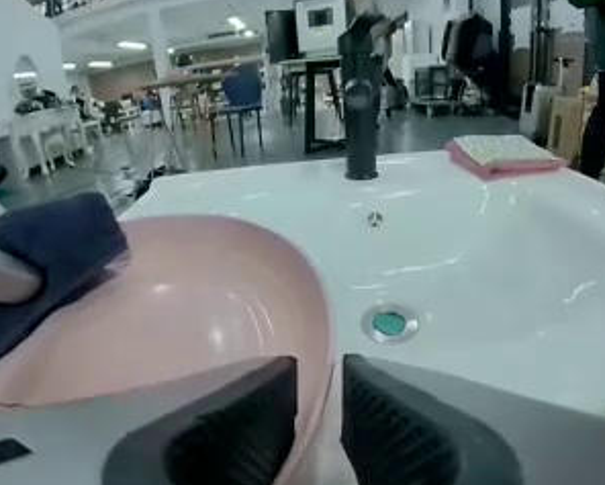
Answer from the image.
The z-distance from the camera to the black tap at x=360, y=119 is 34.7 cm.
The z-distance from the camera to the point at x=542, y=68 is 255.1 cm.
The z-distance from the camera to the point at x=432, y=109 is 374.4 cm.
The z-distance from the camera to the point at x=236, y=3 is 391.0 cm.
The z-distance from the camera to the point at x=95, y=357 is 16.0 cm.
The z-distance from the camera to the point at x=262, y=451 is 9.0 cm.
